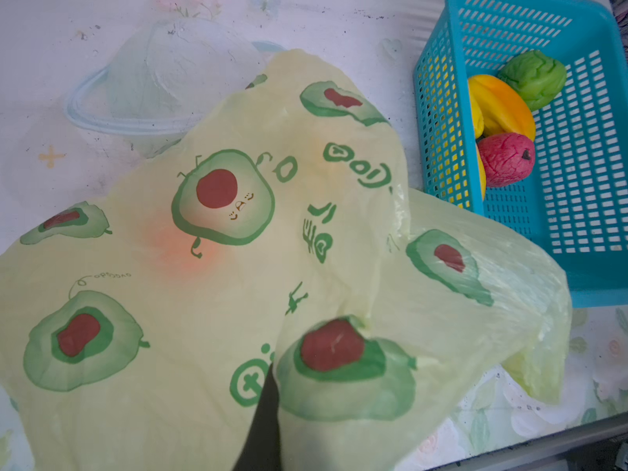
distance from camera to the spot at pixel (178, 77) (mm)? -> Around 301 mm
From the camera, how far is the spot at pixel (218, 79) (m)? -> Around 0.317 m
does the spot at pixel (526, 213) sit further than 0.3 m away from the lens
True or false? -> True
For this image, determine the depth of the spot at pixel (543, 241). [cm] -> Around 44.3 cm
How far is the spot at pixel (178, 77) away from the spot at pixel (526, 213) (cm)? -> Around 52.4 cm
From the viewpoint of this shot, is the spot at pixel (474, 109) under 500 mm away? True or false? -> True
